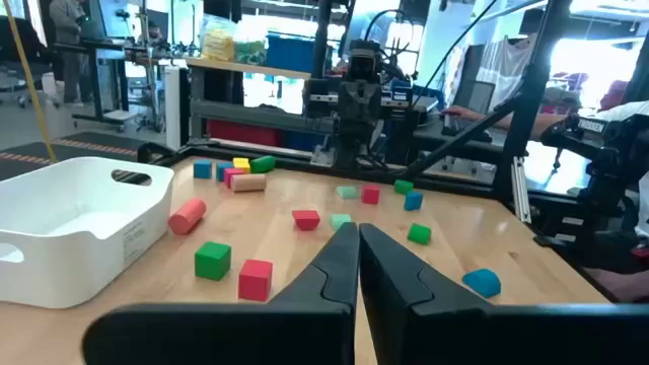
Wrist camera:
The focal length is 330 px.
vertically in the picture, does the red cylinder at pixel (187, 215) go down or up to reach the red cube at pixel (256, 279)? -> down
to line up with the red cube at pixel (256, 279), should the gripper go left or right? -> left
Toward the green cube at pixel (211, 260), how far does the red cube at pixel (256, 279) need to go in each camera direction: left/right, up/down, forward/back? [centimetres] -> left 5 centimetres, then up 1 centimetre, then forward 2 centimetres
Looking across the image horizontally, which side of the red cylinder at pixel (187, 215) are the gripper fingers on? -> right
